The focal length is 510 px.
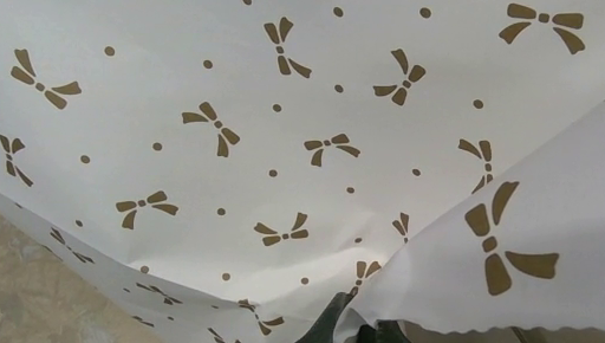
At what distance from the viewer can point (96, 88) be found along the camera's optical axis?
18.3cm

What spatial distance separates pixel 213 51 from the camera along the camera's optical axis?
167 mm

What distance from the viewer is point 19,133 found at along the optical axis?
0.196 m

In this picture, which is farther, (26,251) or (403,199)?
(26,251)

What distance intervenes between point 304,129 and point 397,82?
3.3cm

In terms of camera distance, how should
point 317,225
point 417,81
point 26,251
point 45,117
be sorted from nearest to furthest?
point 417,81, point 317,225, point 45,117, point 26,251

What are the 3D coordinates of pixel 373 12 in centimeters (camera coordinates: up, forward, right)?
(4.5, 14.7, 2.1)

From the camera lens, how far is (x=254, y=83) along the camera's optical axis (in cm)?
16.5

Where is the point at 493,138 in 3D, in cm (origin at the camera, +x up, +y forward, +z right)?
(1.0, 14.2, 5.5)

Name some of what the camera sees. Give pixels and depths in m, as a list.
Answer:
- paper [294, 71]: 0.160 m

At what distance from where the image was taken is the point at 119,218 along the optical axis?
187mm

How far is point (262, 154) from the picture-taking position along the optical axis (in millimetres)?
170

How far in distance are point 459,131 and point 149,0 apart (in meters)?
0.102

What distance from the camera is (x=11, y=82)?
193mm

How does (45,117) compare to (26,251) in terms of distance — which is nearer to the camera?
(45,117)

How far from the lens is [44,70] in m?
0.188

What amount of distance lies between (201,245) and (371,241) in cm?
5.9

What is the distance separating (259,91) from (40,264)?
0.669ft
